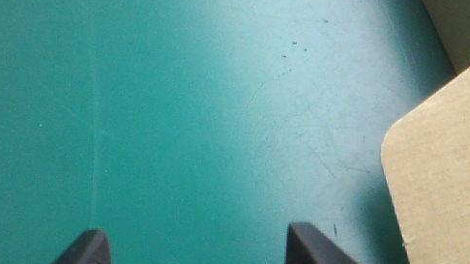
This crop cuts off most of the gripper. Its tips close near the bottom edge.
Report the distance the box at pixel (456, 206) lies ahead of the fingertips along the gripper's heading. roughly 109 millimetres
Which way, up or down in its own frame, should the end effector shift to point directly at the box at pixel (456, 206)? down
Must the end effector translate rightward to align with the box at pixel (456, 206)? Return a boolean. true
